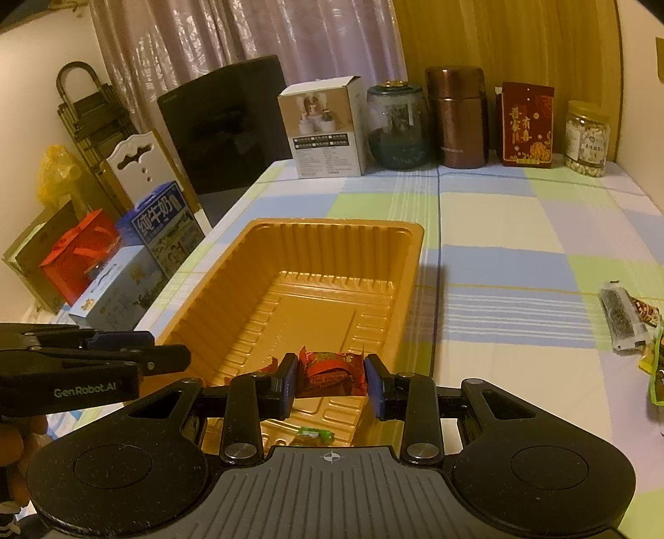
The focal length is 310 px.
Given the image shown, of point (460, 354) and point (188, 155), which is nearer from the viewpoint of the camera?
point (460, 354)

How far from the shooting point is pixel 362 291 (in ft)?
1.142

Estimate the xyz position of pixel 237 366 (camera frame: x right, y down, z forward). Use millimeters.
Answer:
(-96, 81, 303)

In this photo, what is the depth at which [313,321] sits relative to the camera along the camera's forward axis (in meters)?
0.329

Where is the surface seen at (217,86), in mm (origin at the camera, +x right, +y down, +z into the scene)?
(-302, -537, 664)

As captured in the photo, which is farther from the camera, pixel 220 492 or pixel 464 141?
pixel 464 141

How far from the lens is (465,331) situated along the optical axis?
0.277 m

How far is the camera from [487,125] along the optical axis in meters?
0.470

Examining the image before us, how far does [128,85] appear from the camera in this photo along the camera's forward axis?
141.4cm

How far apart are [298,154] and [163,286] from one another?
56.0 centimetres

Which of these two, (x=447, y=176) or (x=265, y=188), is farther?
(x=265, y=188)

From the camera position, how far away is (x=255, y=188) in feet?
2.063

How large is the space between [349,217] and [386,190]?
0.316ft

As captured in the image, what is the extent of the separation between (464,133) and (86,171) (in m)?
2.004

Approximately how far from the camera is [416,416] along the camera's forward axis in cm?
7.2

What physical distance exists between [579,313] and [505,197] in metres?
0.247

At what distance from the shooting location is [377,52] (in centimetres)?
109.1
